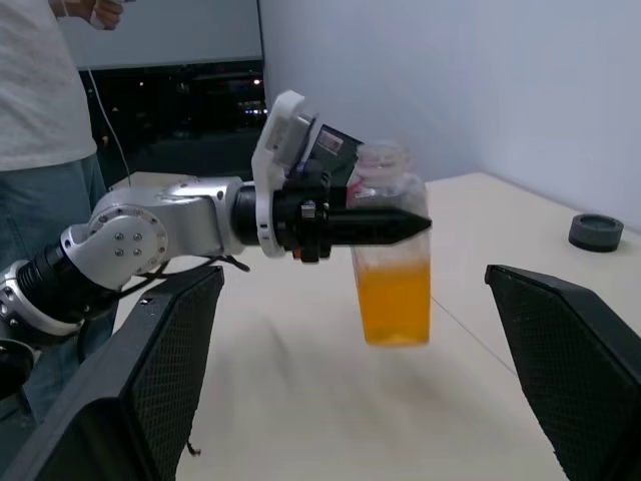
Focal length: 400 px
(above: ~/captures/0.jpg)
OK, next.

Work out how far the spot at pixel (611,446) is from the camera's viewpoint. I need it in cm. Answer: approx. 6.2 cm
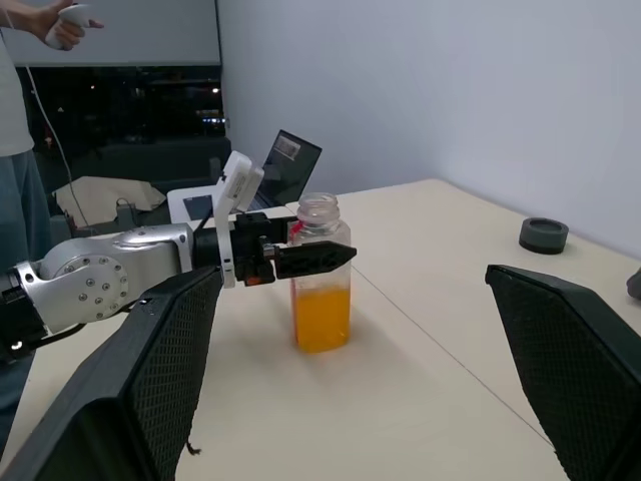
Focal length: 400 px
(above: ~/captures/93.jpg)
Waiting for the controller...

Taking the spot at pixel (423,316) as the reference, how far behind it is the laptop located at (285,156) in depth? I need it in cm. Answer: approx. 77.5 cm
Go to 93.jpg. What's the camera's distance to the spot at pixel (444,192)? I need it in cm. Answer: approx. 80.9 cm
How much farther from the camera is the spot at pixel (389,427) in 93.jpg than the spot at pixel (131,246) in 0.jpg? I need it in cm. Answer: 4.6 cm
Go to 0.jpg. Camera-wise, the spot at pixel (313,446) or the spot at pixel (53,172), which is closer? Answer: the spot at pixel (313,446)
